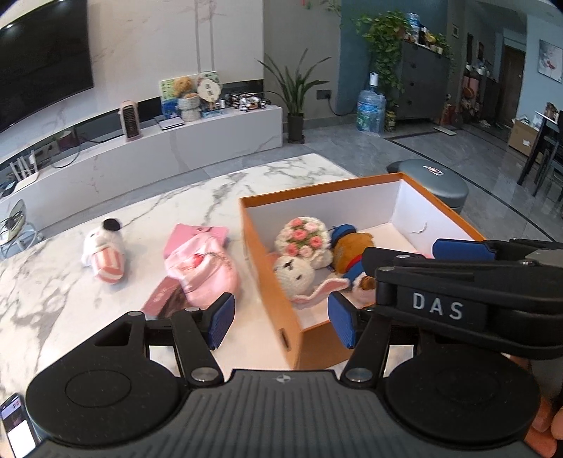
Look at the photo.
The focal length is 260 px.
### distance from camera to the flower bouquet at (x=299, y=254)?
It's roughly 36.3 cm from the lens.

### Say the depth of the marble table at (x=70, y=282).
37.5 cm or so.

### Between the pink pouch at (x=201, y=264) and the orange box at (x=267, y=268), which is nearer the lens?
The orange box sits closer.

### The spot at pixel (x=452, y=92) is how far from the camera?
It's roughly 306.1 cm from the lens.

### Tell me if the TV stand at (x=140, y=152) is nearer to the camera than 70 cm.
no

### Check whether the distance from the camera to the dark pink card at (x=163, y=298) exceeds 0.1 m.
yes

